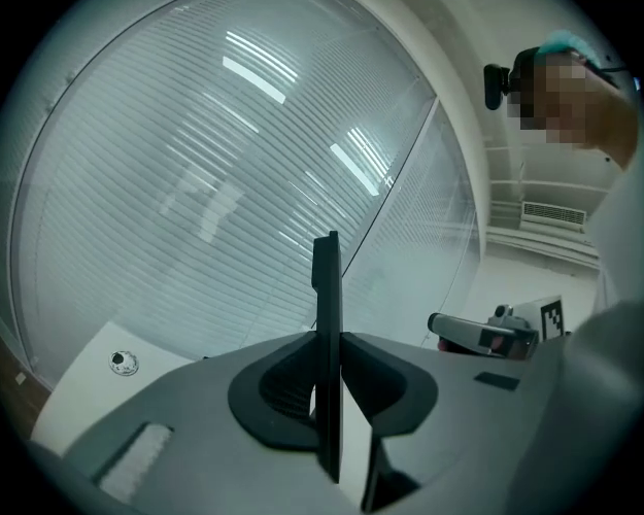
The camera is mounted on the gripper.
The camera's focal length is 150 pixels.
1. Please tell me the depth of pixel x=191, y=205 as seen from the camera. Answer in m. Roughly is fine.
0.26 m
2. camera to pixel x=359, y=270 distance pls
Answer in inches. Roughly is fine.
20 in
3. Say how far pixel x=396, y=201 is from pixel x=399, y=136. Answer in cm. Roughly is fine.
28 cm
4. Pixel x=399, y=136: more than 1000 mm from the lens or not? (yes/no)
no
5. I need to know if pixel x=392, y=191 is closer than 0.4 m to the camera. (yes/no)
no
